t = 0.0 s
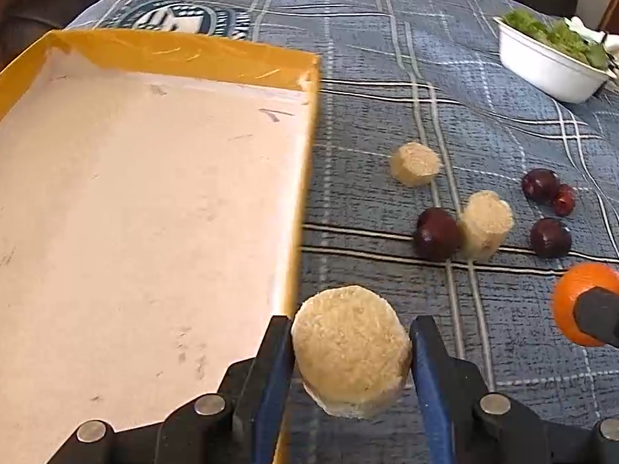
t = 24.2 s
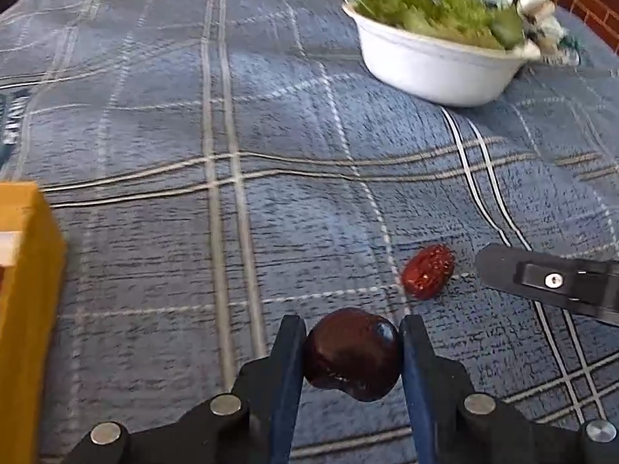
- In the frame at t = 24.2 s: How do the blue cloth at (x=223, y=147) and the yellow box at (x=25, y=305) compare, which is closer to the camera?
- the yellow box
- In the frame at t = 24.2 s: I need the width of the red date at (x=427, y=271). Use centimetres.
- It measures about 2.1 centimeters.
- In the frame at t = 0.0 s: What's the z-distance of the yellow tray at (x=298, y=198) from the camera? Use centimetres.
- Estimated at 19.0 centimeters.
